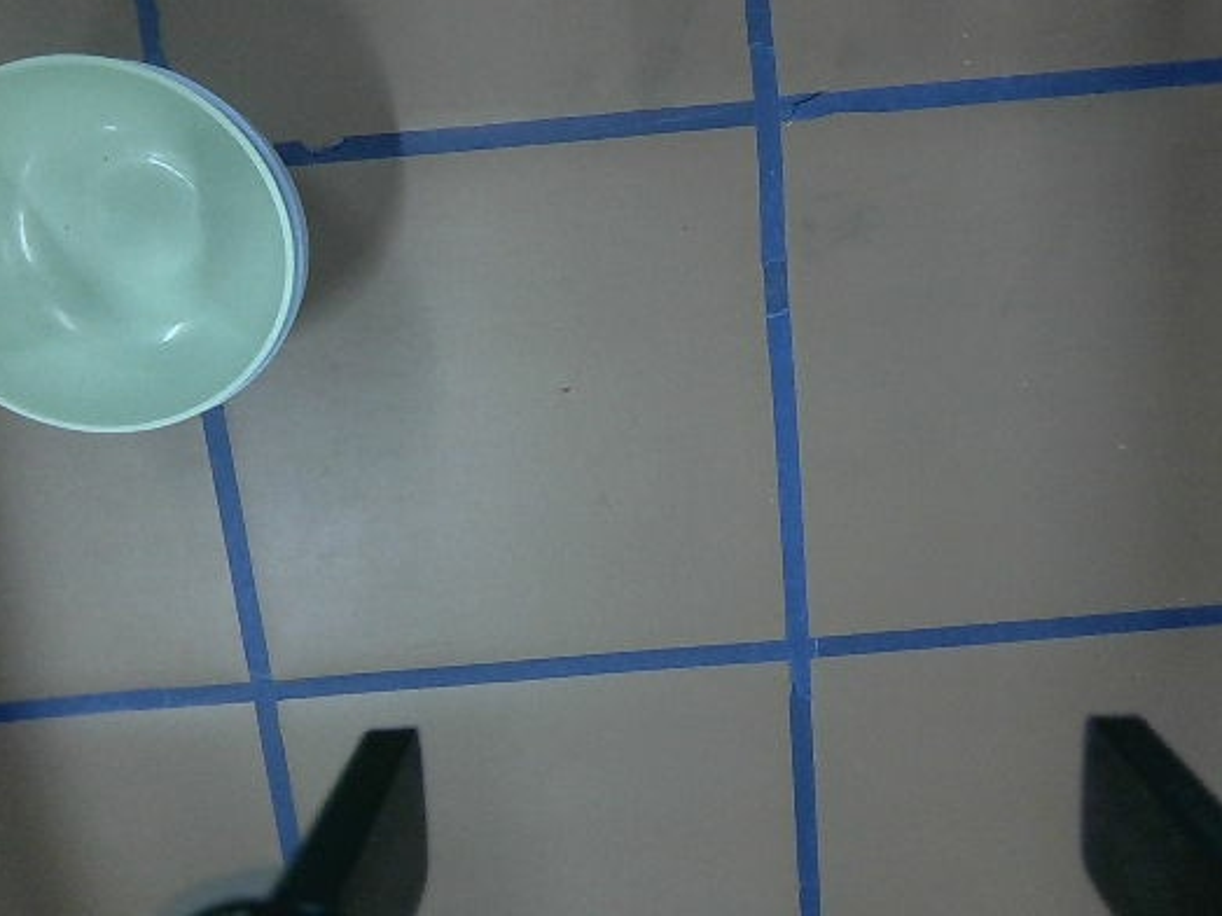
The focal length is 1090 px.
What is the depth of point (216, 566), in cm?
48.6
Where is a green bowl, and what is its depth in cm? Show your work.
Location: (89, 241)
Edge pixels: (110, 59), (110, 433)
Size in the image = 433 − 59 = 374 px
True size ≈ 13.6 cm
Depth = focal length × true size / size in the image = 1090 × 13.6 / 374 = 39.6 cm
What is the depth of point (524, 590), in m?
0.488
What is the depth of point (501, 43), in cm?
43.8
